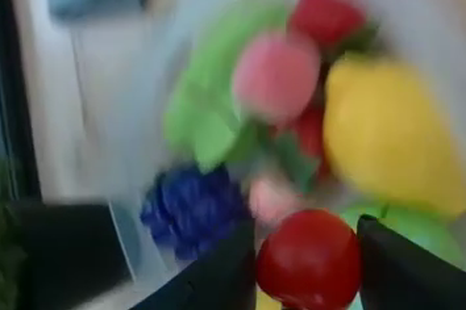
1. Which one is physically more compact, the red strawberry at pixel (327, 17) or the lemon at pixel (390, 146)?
red strawberry
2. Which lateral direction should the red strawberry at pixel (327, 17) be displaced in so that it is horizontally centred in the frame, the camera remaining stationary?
left
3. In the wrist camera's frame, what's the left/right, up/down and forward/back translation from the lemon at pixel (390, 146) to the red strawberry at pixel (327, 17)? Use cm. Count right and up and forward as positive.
[-1.7, 4.8, 2.3]
